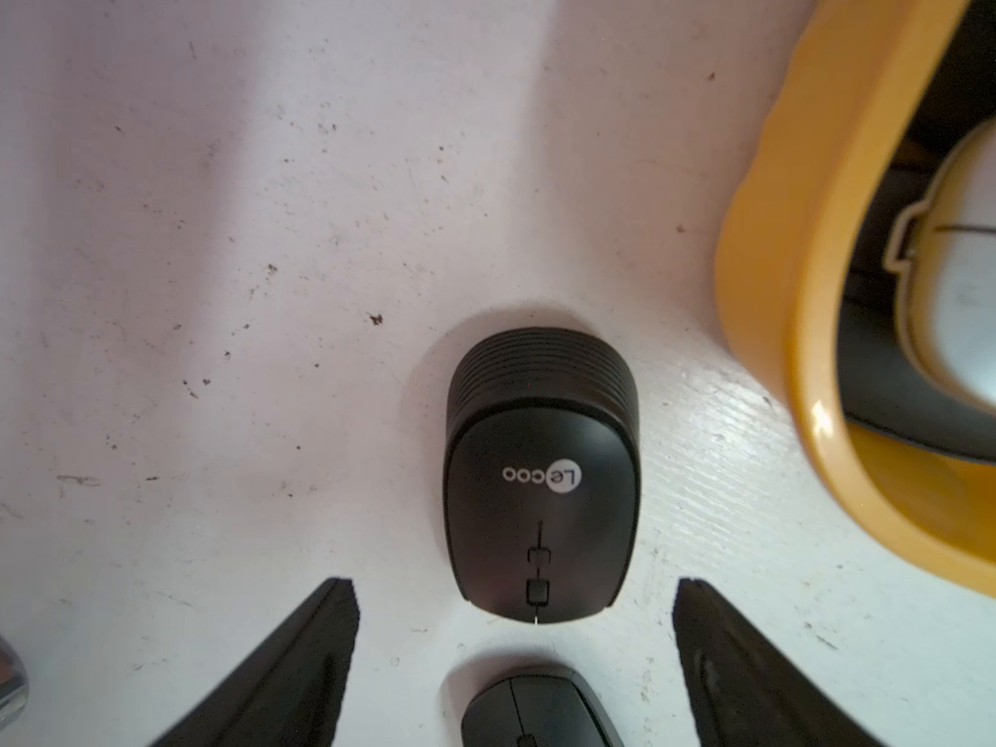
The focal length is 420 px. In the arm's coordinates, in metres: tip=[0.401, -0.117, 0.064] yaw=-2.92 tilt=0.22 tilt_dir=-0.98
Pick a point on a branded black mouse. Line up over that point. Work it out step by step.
Branded black mouse: pixel (543, 479)
Going straight down, the gripper lands at: (518, 532)
Gap right in the image ~ 0.007 m
Gap up in the image ~ 0.018 m
Image right, in the arm's axes = (cos(yaw), sin(yaw)) = (cos(-2.92), sin(-2.92)) = (-0.976, -0.220)
Image up, in the arm's axes = (-sin(yaw), cos(yaw)) = (0.220, -0.976)
Move = gap right * image right + gap up * image up = 0.007 * (-0.976, -0.220) + 0.018 * (0.220, -0.976) = (-0.003, -0.019) m
New position = tip + move = (0.401, -0.117) + (-0.003, -0.019) = (0.398, -0.136) m
Distance to move = sqrt((-0.003)**2 + (-0.019)**2) = 0.019 m
Lined up before the move (within 0.02 m)? 0.019 < 0.02, so yes
